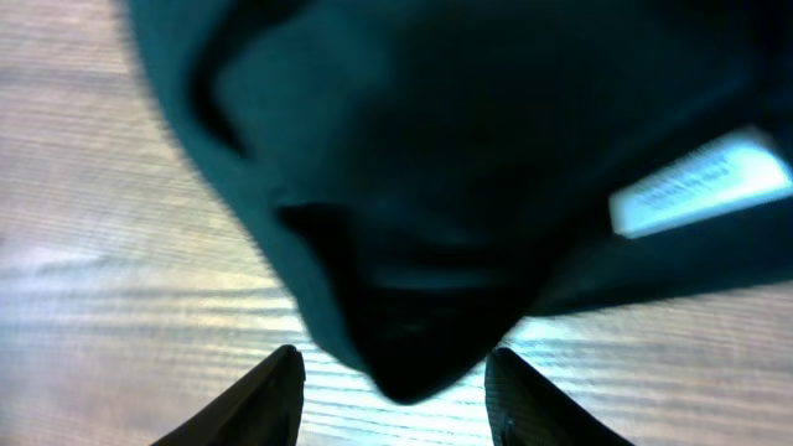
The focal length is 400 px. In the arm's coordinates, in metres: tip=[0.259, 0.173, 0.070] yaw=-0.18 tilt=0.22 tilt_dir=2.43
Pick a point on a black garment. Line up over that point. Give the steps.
Black garment: at (416, 134)
Going straight down, the gripper lands at: (431, 244)
Gap right in the picture: about -0.007 m
Gap up in the picture: about 0.045 m
Picture right, in the arm's axes = (cos(yaw), sin(yaw)) = (cos(-0.18), sin(-0.18)) = (0.984, -0.179)
Picture up, in the arm's axes = (-sin(yaw), cos(yaw)) = (0.179, 0.984)
Move = gap right * picture right + gap up * picture up = -0.007 * (0.984, -0.179) + 0.045 * (0.179, 0.984) = (0.001, 0.046) m
New position = tip + move = (0.259, 0.173) + (0.001, 0.046) = (0.260, 0.219) m
Length of the move = sqrt(0.001^2 + 0.046^2) = 0.046 m
Lined up before moving (within 0.02 m)? 0.046 >= 0.02, so no
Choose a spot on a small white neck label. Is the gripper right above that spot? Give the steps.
Small white neck label: at (731, 177)
Going straight down, the gripper lands at: (431, 244)
Gap right in the picture: about 0.103 m
Gap up in the picture: about 0.034 m
Picture right, in the arm's axes = (cos(yaw), sin(yaw)) = (cos(-0.18), sin(-0.18)) = (0.984, -0.179)
Picture up, in the arm's axes = (-sin(yaw), cos(yaw)) = (0.179, 0.984)
Move = gap right * picture right + gap up * picture up = 0.103 * (0.984, -0.179) + 0.034 * (0.179, 0.984) = (0.107, 0.015) m
New position = tip + move = (0.259, 0.173) + (0.107, 0.015) = (0.366, 0.188) m
Length of the move = sqrt(0.107^2 + 0.015^2) = 0.108 m
Lined up (within 0.02 m)? 0.108 >= 0.02, so no
